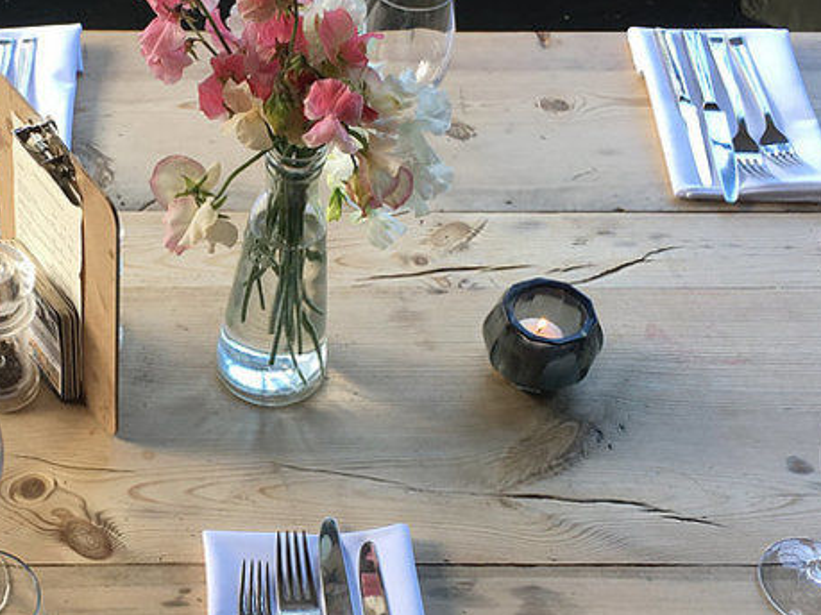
(1) the depth at the wooden clipboard?
Solution: 112.9 cm
(2) What's the range from the camera to the clear glass vase?
Solution: 113.0 cm
(3) Is the cloth napkin near [786, 117] out past 100 cm from the camera?
Solution: yes
(4) Find the depth of point [666, 81].
Solution: 145.4 cm
(5) From where the camera sits, does point [791, 97] lie nearer than point [734, 505]?
Solution: no
(6) need distance the cloth napkin near [786, 117] to the wooden clipboard near [58, 240]
Solution: 61.2 cm
(7) Estimate depth: point [499, 469].
Solution: 117.1 cm
(8) What's the 3D distance point [666, 81] to the clear glass vase near [279, 290]?
Solution: 48.4 cm
